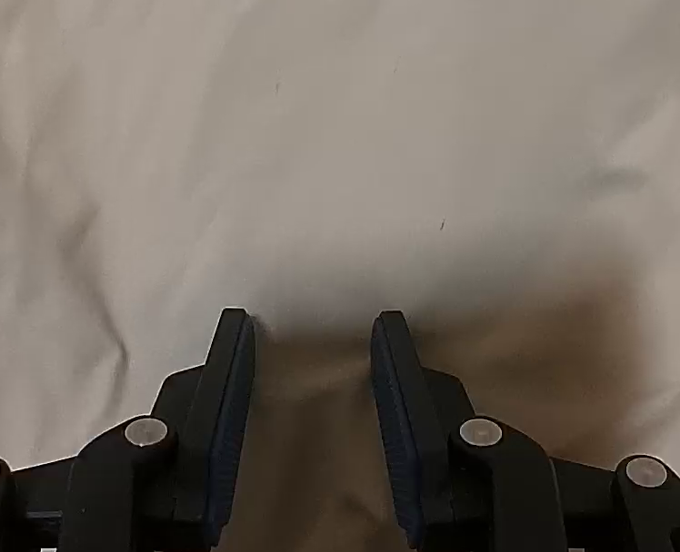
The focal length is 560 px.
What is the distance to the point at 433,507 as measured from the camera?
0.237ft

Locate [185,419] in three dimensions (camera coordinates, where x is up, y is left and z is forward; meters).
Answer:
(-0.023, 0.023, 0.083)

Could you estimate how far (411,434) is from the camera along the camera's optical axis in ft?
0.27

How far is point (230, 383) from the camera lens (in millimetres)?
92

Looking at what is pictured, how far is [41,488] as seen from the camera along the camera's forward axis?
2.63 inches

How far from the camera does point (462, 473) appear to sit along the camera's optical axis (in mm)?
76

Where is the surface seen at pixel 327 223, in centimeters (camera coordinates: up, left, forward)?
(1.2, 0.3, 13.0)

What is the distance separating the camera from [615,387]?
12.5 centimetres

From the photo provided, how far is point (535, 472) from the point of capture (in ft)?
0.23

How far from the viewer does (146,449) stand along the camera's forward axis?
0.240 feet

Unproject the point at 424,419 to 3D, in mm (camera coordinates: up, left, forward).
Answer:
(-22, -13, 83)

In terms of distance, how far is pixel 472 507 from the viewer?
2.83 inches
